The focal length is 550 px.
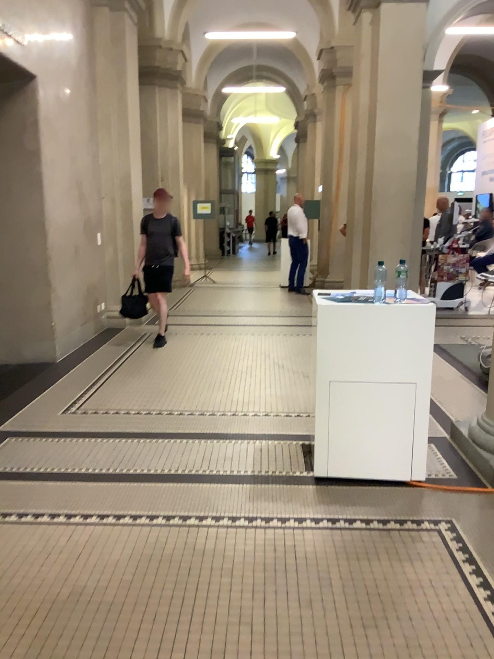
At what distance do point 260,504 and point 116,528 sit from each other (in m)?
0.72

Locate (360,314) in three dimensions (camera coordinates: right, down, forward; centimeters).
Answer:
(59, -4, 284)

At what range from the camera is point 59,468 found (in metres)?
3.19

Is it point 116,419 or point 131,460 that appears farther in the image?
point 116,419

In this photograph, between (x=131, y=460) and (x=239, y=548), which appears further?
(x=131, y=460)

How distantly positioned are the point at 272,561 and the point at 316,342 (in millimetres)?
1104

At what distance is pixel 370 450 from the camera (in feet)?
9.69

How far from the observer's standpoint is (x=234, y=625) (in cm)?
196

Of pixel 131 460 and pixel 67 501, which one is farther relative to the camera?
pixel 131 460

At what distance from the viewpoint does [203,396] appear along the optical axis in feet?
14.8

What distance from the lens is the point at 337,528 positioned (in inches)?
101

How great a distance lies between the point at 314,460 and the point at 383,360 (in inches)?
27.3

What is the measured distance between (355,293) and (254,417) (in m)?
1.46

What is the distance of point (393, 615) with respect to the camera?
201 cm

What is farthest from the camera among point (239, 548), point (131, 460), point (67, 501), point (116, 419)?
point (116, 419)

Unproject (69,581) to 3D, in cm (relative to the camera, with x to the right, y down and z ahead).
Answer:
(-71, 104, 220)

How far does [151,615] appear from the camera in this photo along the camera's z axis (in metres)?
2.02

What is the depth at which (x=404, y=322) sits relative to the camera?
2.81 meters

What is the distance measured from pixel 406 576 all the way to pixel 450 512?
625 millimetres

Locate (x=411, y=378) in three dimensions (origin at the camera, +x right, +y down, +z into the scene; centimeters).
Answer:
(86, 29, 285)

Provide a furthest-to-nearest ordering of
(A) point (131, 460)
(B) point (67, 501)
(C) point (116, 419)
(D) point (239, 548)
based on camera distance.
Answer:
(C) point (116, 419) > (A) point (131, 460) > (B) point (67, 501) > (D) point (239, 548)

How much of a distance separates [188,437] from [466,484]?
1735mm

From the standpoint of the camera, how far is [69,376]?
499 centimetres
